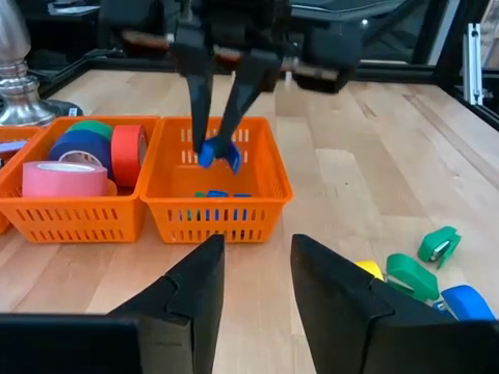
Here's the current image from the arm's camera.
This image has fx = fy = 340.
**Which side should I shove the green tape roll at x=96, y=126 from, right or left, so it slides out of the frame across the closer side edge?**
right

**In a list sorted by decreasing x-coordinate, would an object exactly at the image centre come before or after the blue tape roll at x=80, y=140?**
before

